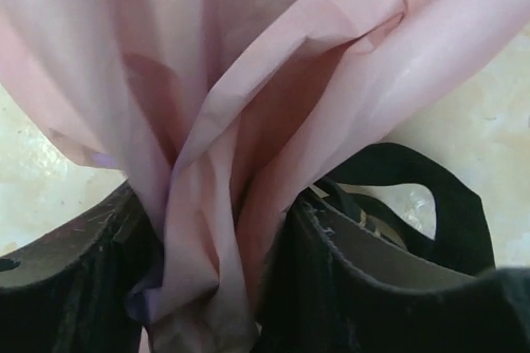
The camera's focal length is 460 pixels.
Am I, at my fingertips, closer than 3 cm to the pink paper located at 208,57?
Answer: no
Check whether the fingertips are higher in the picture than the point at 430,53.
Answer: no
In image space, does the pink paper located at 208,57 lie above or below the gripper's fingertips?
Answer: above
